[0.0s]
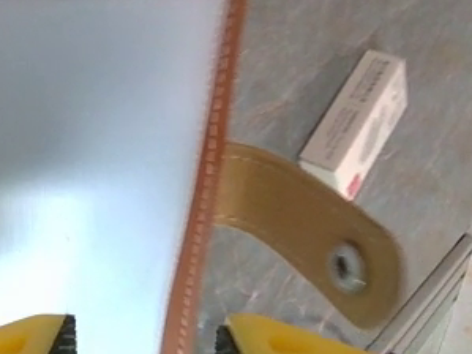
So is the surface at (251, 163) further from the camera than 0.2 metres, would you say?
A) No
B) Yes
A) No
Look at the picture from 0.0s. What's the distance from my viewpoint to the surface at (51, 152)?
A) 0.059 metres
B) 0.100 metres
B) 0.100 metres
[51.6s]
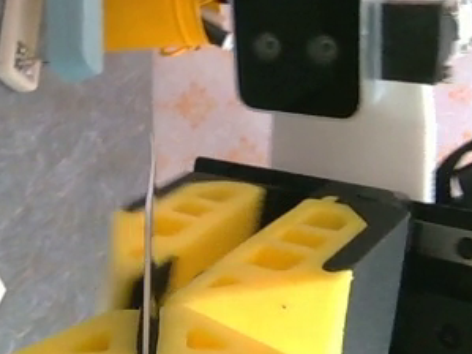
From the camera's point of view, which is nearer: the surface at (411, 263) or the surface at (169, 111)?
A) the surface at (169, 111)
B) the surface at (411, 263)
B) the surface at (411, 263)
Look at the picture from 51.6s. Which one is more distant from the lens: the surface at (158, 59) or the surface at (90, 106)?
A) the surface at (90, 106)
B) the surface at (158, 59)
B) the surface at (158, 59)
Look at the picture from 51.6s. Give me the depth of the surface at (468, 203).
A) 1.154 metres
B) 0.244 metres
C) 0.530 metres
B) 0.244 metres
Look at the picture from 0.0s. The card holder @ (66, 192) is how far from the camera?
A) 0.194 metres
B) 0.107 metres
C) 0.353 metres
B) 0.107 metres
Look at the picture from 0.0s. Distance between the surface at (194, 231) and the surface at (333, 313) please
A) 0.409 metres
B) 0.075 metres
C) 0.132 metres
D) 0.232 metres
D) 0.232 metres
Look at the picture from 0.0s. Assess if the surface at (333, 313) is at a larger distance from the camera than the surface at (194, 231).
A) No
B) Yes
B) Yes
